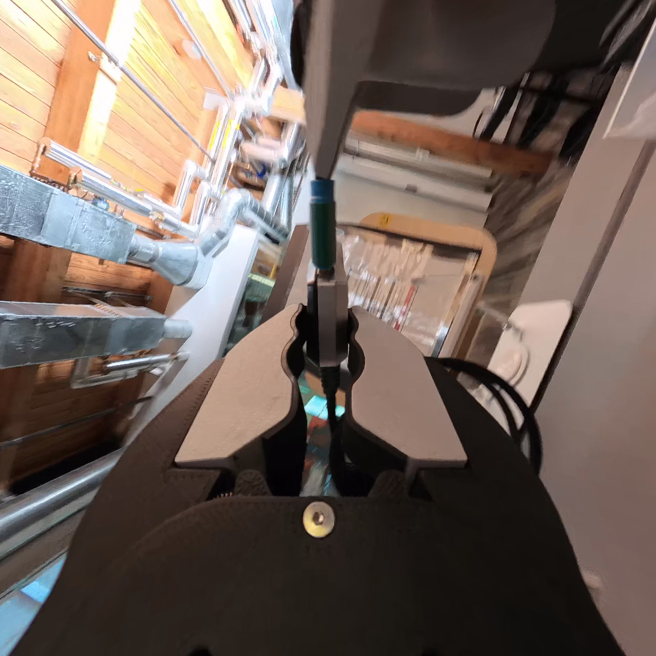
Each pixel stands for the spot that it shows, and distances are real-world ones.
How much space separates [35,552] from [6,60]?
355.5 centimetres

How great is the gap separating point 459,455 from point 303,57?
7.140 feet

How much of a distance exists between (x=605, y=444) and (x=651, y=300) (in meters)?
0.152

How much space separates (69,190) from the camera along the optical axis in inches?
61.83

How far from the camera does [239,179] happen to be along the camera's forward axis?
12.852 ft

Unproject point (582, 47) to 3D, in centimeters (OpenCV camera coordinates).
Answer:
(57.0, -62.9, 61.6)

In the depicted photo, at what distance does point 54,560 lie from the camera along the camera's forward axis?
235.1cm

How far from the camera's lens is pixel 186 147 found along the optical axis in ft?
9.592

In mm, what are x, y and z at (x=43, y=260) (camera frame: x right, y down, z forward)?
(-1927, -455, 1867)

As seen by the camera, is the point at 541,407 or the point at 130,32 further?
the point at 130,32

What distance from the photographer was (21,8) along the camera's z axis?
62.07 inches

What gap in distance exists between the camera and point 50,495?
2.062 metres

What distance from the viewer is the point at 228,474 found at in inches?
2.46

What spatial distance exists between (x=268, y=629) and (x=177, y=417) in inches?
2.01

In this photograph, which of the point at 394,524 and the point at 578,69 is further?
the point at 578,69

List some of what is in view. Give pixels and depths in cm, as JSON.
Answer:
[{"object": "green plug", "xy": [322, 230], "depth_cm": 10.5}, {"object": "switch", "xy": [328, 326], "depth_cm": 11.5}]

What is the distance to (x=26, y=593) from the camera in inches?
83.72
